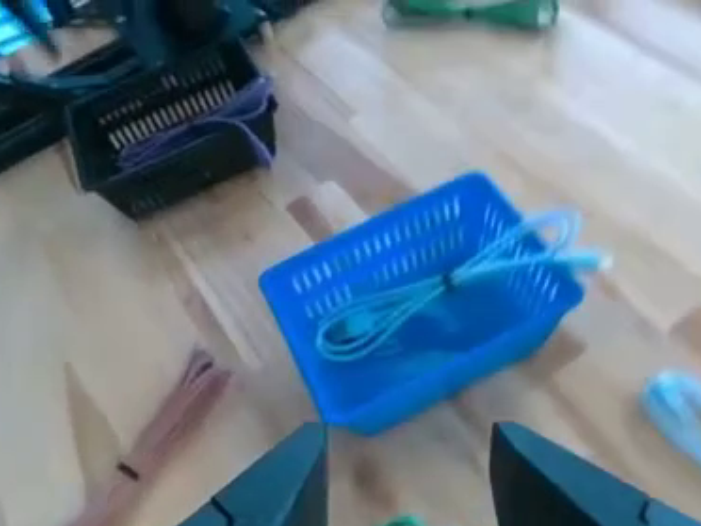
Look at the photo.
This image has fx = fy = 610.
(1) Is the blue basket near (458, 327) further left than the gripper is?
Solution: no
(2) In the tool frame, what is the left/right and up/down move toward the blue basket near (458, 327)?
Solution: 52 mm right, 73 mm down
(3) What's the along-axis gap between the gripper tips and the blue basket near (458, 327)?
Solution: 274 mm
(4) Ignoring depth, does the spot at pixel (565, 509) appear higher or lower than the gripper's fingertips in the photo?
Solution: lower
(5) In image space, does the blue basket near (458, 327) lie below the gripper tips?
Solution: no
